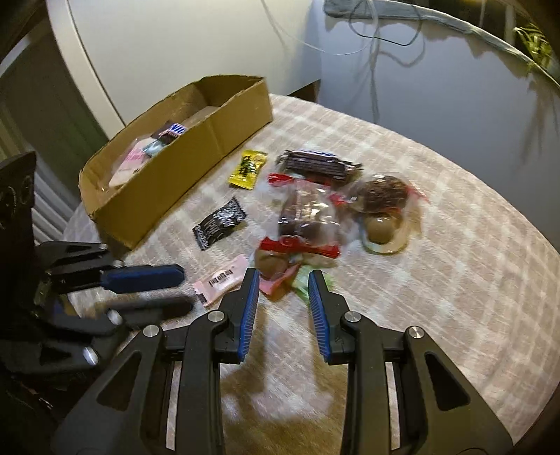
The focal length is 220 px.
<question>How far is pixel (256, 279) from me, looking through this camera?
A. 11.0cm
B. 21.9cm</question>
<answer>A. 11.0cm</answer>
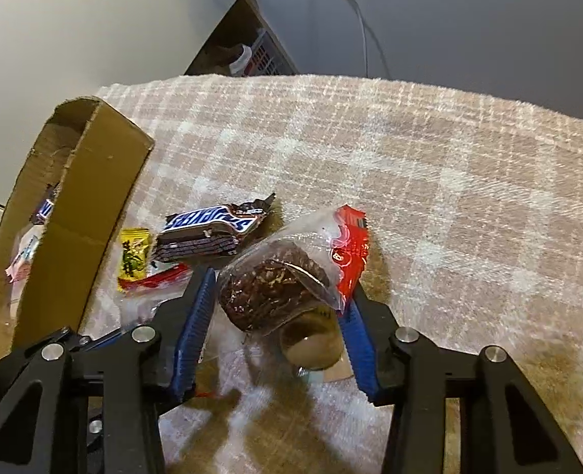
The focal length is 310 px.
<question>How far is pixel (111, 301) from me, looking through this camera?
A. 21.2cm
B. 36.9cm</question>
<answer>A. 21.2cm</answer>
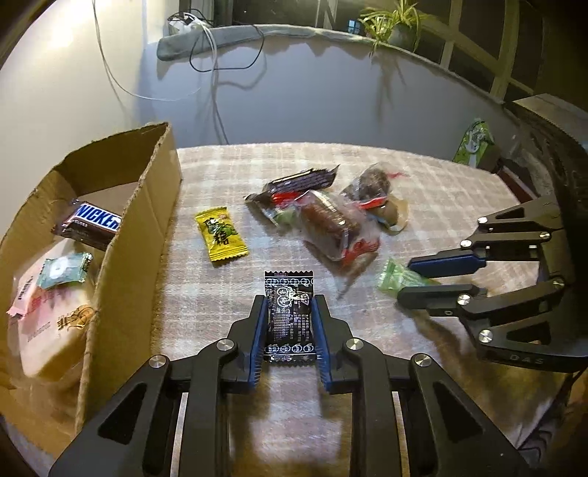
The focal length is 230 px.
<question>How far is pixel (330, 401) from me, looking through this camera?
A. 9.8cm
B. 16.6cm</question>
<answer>A. 9.8cm</answer>
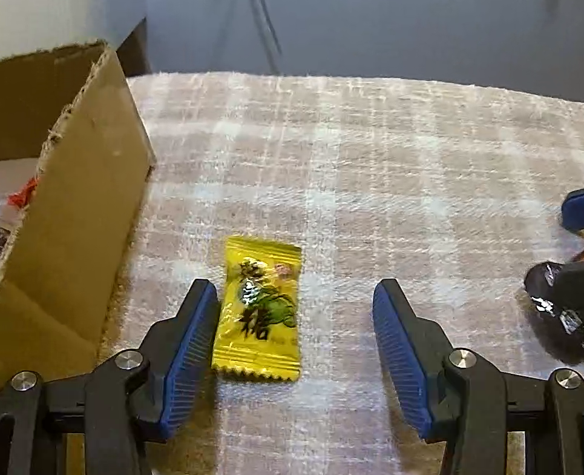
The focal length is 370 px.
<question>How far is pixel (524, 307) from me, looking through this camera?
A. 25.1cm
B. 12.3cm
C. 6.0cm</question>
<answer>B. 12.3cm</answer>
